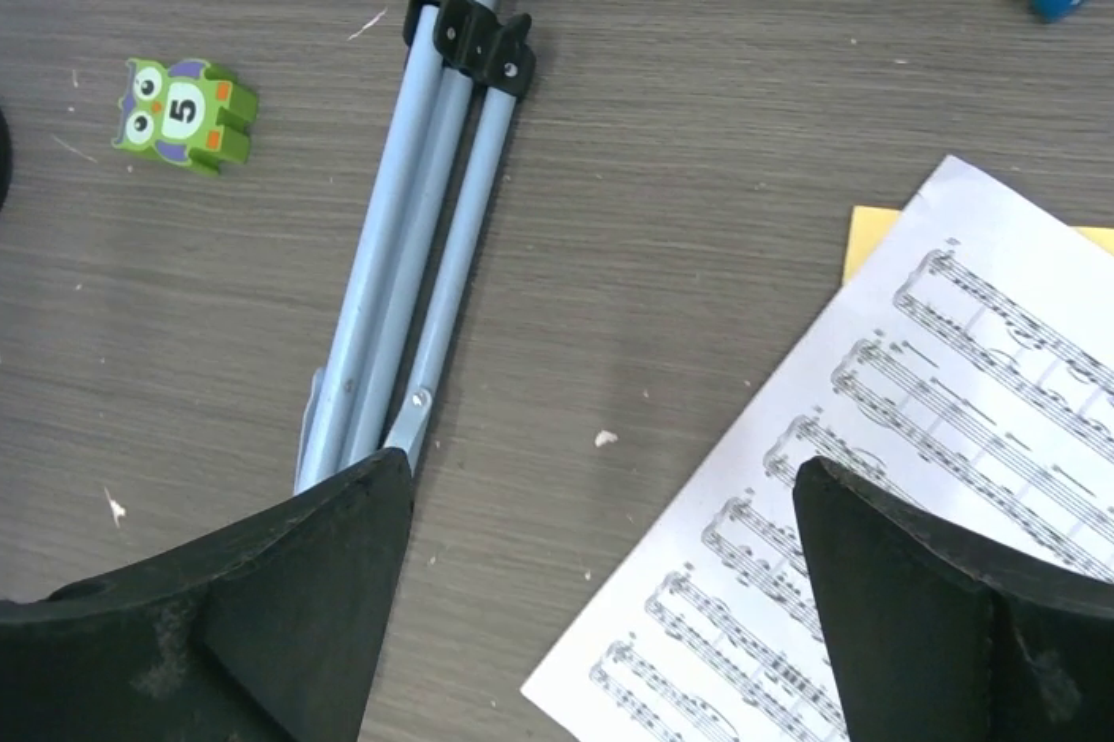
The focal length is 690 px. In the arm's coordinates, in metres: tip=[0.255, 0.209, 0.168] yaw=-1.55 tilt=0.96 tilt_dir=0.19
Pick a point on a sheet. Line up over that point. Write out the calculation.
Sheet: at (1068, 418)
Spot straight below the gripper: (692, 453)
Offset right in the image ≈ 0.148 m
Offset up in the image ≈ 0.014 m
Image right, in the arm's axes = (cos(yaw), sin(yaw)) = (cos(-1.55), sin(-1.55)) = (0.021, -1.000)
Image up, in the arm's axes = (-sin(yaw), cos(yaw)) = (1.000, 0.021)
Move = offset right × image right + offset up × image up = 0.148 × (0.021, -1.000) + 0.014 × (1.000, 0.021) = (0.017, -0.148) m
Goal = tip + move = (0.255, 0.209) + (0.017, -0.148) = (0.272, 0.061) m
Distance to move = √(0.017² + (-0.148)²) = 0.149 m
Lined up before the move (within 0.02 m)? 0.149 ≥ 0.02, so no
